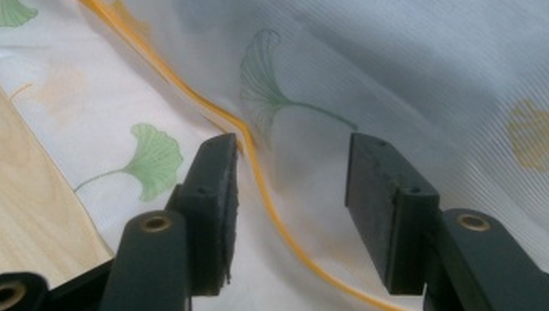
From the look of it, the point at (x=292, y=103) is 15.7 centimetres from the camera.
The point at (x=415, y=145) and the point at (x=308, y=261) are 8.0 centimetres apart.
The distance between the lens and the point at (x=308, y=261) is 17.6 centimetres.
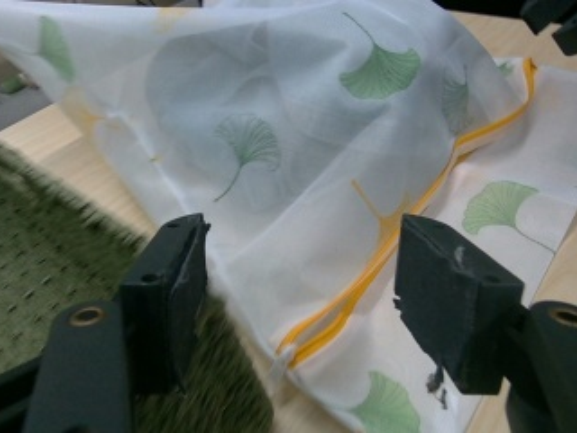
From the look of it, the point at (x=274, y=67) is 26.8 centimetres from the camera.
The point at (x=274, y=67) and the point at (x=199, y=156) are 8.0 centimetres apart.
The distance between the lens and the point at (x=421, y=168) is 26.9 centimetres.
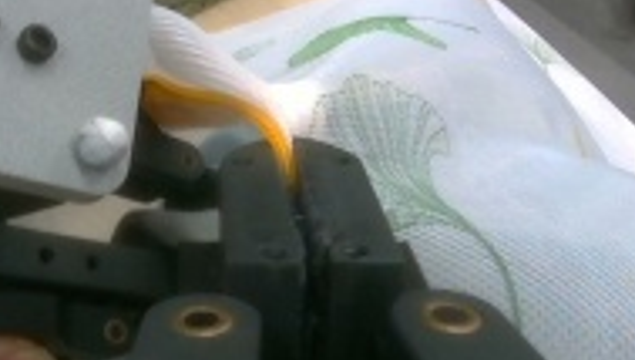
From the look of it, the point at (x=535, y=1) is 191.1 centimetres from the camera.
The point at (x=58, y=25) and the point at (x=55, y=38) are 0.3 centimetres apart.
The distance between the lens and the point at (x=55, y=38) is 6.9 centimetres.
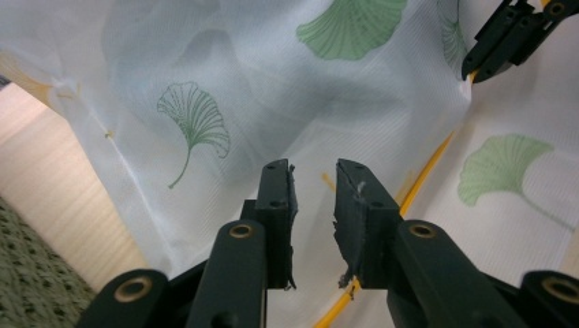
From the look of it, the point at (x=544, y=30) is 14.9 centimetres from the camera.
The point at (x=518, y=194) and the point at (x=471, y=202) are 2.6 centimetres apart.
The distance between the lens and the point at (x=500, y=97) is 20.2 centimetres.
